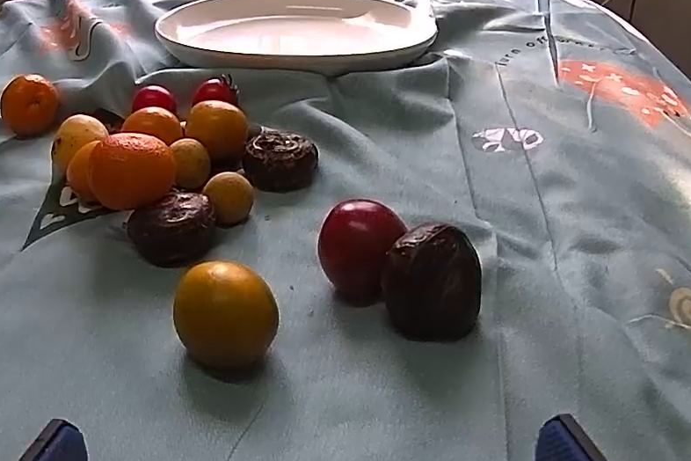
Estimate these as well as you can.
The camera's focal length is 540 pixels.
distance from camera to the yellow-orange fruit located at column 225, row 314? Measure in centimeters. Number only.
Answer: 18.5
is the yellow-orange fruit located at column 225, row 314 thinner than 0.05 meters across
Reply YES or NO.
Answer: YES
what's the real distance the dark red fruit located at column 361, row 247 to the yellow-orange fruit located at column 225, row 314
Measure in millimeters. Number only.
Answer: 63
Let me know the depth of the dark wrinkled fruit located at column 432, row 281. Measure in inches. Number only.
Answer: 7.8
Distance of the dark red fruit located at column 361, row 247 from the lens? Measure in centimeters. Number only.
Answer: 21.6
